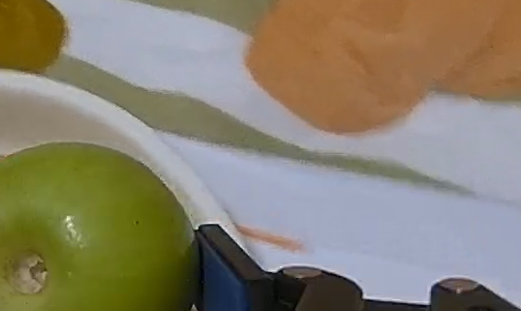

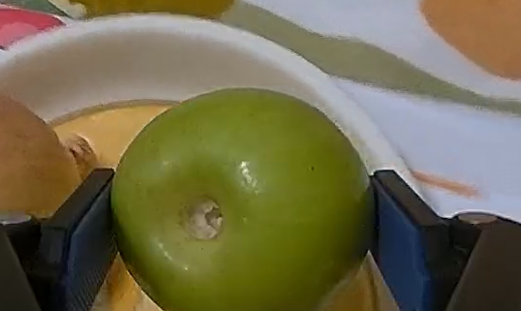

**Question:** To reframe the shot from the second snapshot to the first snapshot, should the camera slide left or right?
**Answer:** right

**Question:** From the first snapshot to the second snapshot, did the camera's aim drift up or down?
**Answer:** down

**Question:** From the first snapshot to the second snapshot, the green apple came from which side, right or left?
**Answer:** left

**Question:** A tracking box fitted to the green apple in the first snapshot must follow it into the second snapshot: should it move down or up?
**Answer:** up

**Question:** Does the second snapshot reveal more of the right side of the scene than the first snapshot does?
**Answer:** no

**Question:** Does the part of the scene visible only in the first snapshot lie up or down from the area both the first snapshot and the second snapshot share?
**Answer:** up

